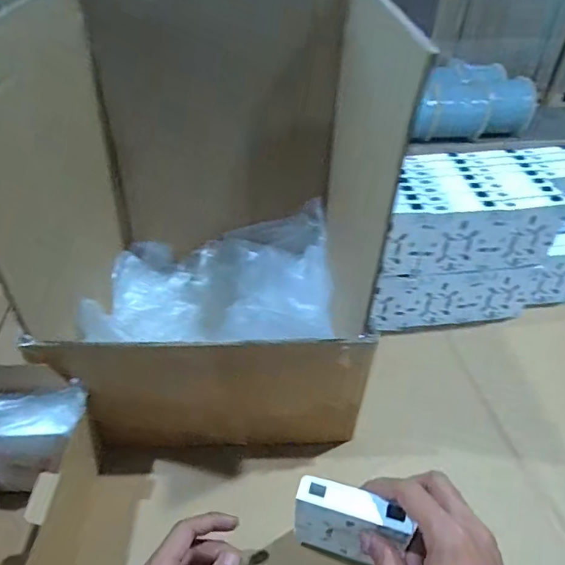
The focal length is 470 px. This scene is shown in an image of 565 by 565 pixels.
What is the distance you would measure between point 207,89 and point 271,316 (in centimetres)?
26.8

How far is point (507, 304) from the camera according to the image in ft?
2.155

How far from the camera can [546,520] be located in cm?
44.4

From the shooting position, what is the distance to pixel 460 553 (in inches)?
11.14

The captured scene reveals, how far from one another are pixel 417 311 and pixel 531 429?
0.622ft

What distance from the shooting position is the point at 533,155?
0.674 metres

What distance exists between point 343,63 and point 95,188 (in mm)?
314

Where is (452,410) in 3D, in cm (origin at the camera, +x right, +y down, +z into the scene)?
(18.8, 14.3, 52.6)

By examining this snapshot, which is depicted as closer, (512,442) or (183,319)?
(512,442)

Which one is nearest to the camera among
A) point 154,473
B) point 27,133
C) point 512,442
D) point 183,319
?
point 27,133

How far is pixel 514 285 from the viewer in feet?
2.100

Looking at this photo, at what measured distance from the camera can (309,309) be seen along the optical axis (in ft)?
1.891

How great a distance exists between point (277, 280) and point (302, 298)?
1.75 inches

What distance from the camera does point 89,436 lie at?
439mm

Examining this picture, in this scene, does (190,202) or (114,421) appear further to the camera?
(190,202)

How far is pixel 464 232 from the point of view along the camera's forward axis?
0.572m

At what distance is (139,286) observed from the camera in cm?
62.4

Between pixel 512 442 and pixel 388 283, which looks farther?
pixel 388 283

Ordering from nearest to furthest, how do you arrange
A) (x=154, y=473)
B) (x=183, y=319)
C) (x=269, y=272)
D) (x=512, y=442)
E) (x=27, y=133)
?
(x=27, y=133) → (x=154, y=473) → (x=512, y=442) → (x=183, y=319) → (x=269, y=272)

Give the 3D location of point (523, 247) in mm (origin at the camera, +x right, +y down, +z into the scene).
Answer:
(294, -42, 602)

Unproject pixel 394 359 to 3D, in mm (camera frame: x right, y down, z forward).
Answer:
(132, 92, 567)

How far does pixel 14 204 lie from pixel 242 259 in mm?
296

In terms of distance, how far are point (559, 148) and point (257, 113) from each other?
0.423 metres
